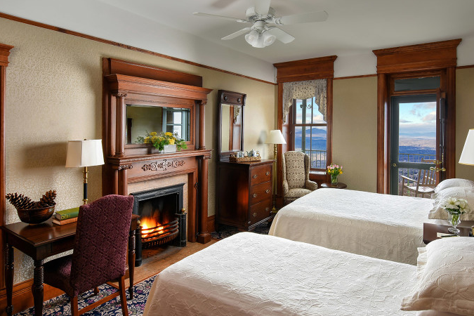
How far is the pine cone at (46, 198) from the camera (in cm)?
258.2
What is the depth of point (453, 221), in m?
2.359
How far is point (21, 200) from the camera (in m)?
2.482
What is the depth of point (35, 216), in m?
2.479
